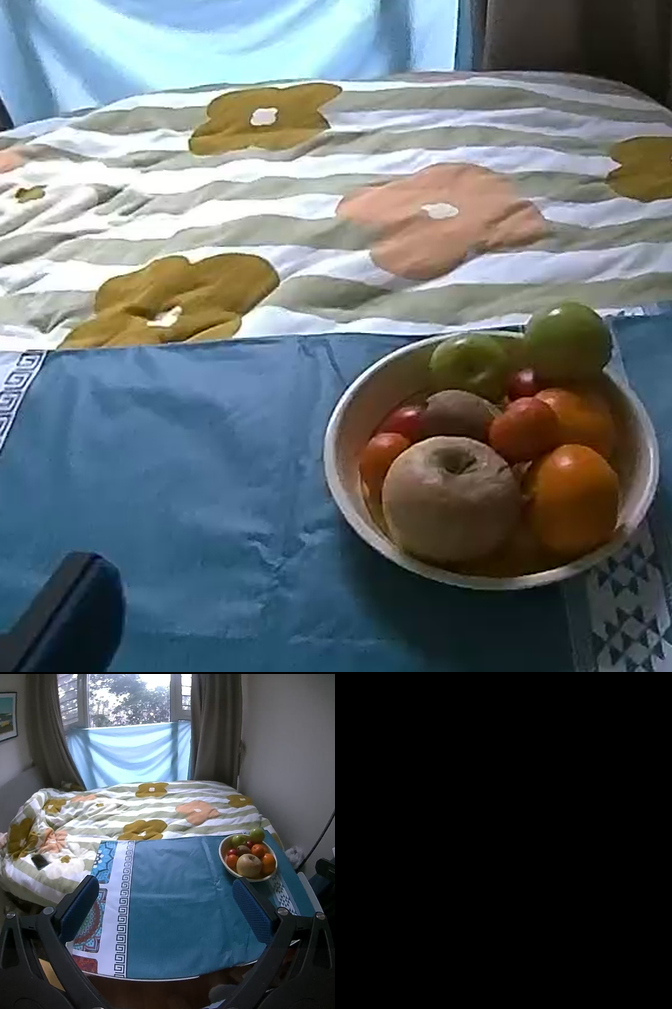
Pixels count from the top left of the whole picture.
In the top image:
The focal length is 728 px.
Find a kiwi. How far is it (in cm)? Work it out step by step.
Location: (455, 412)
Edges: (418, 414), (496, 416)
Size in the image = √((496 − 418)² + (416 − 414)²) = 78 px
True size ≈ 4.5 cm
Depth = focal length × true size / size in the image = 728 × 4.5 / 78 = 42.0 cm
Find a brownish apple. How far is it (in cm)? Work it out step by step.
Location: (451, 495)
Edges: (380, 499), (521, 504)
Size in the image = √((521 − 380)² + (504 − 499)²) = 141 px
True size ≈ 7.3 cm
Depth = focal length × true size / size in the image = 728 × 7.3 / 141 = 37.7 cm
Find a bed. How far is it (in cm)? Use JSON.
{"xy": [184, 218], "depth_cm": 105.3}
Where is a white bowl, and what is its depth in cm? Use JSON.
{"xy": [617, 525], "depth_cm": 38.5}
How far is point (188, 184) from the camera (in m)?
1.132
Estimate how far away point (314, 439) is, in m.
0.476
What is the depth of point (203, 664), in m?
0.358
